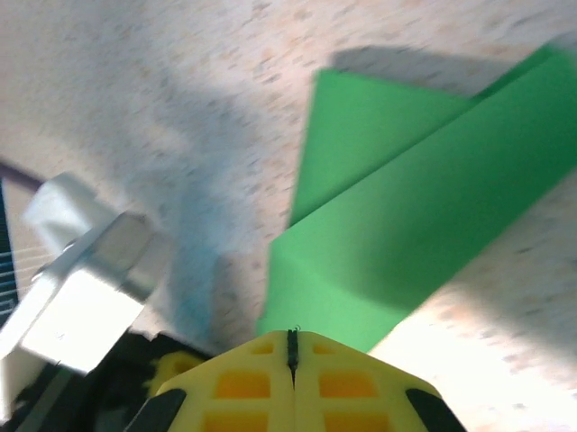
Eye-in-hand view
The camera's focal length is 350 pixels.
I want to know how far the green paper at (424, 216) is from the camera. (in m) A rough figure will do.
0.10m
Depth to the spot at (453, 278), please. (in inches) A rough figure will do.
4in
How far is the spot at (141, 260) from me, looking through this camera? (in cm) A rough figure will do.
12cm
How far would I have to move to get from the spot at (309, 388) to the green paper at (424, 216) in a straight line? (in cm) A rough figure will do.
6cm
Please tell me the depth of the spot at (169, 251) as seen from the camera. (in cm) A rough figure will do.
13cm
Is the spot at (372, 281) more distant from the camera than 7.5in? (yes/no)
no
